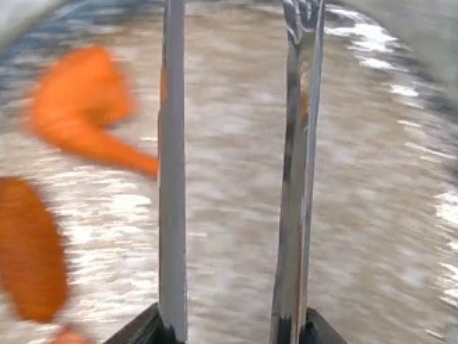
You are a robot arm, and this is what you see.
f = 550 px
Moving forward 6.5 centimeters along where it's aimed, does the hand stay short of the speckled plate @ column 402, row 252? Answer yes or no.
Yes
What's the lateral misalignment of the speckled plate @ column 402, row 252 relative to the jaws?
Right 8.2 centimeters
